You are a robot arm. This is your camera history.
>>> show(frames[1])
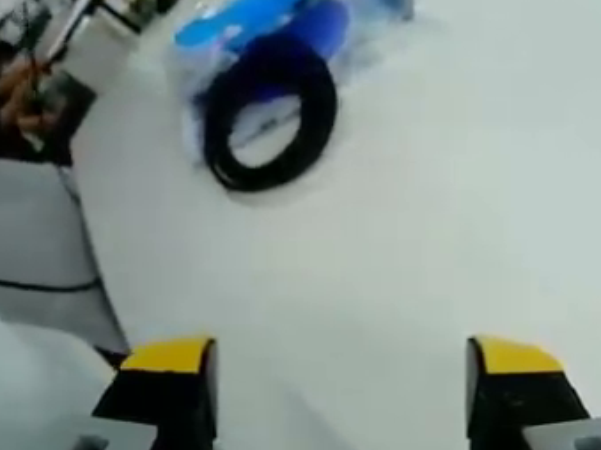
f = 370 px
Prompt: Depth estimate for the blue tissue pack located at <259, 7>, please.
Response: approximately 0.240 metres

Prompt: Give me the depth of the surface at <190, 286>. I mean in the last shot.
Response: approximately 0.256 metres

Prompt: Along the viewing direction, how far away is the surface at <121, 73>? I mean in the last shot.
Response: approximately 0.587 metres

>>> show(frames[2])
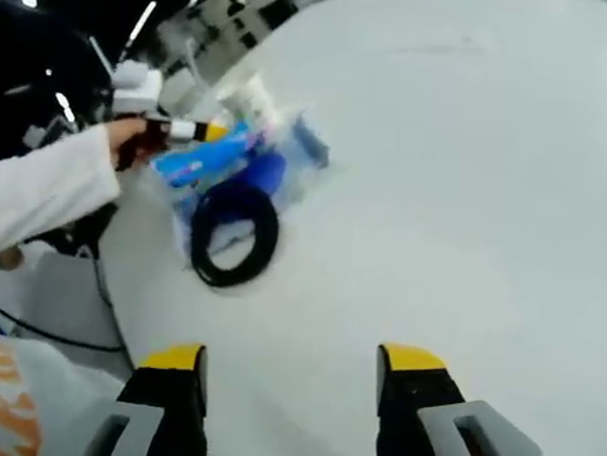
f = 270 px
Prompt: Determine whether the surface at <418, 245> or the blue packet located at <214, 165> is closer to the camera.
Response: the surface at <418, 245>

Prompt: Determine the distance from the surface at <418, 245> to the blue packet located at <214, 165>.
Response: approximately 0.220 metres

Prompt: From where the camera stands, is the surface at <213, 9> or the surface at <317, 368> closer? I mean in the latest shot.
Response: the surface at <317, 368>

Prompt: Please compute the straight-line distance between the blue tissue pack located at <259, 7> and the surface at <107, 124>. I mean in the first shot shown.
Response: approximately 0.383 metres

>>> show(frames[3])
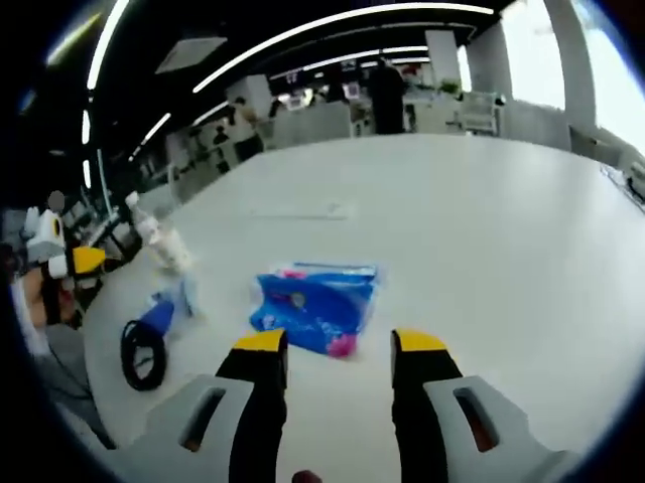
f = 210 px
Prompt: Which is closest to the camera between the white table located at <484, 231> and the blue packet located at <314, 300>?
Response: the blue packet

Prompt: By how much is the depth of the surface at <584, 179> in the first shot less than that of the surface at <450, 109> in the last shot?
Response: 2.055 metres

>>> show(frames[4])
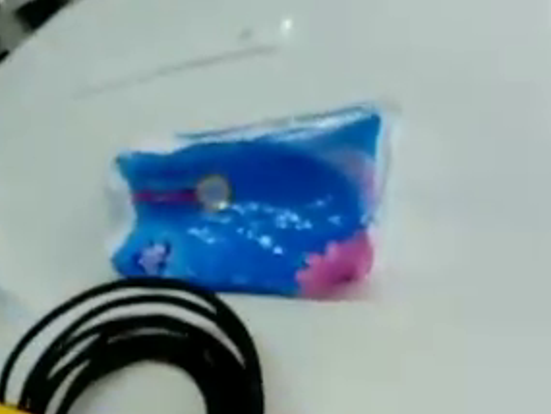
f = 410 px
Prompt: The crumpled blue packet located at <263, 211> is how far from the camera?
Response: approximately 0.190 metres

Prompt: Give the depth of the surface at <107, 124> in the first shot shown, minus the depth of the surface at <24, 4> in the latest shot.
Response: -2.147 metres

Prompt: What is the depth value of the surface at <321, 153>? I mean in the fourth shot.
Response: approximately 0.177 metres

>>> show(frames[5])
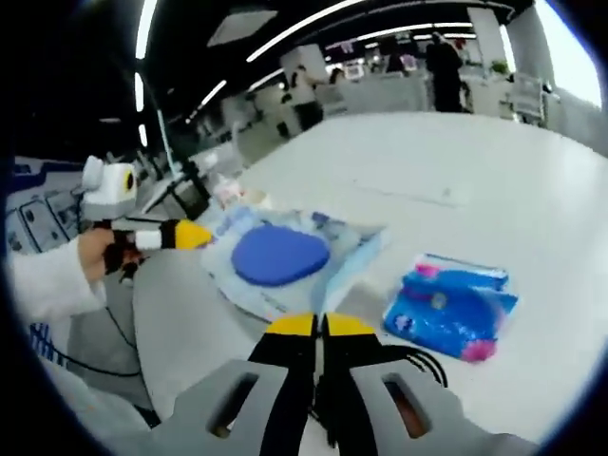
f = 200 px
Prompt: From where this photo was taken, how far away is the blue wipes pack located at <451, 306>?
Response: approximately 0.154 metres

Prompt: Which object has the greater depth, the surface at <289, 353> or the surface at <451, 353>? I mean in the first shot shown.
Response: the surface at <289, 353>

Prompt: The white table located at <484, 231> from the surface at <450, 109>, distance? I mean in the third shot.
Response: approximately 2.891 metres

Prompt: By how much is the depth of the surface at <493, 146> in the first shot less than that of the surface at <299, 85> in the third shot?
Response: 2.731 metres

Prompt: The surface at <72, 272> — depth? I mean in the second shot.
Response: approximately 0.384 metres

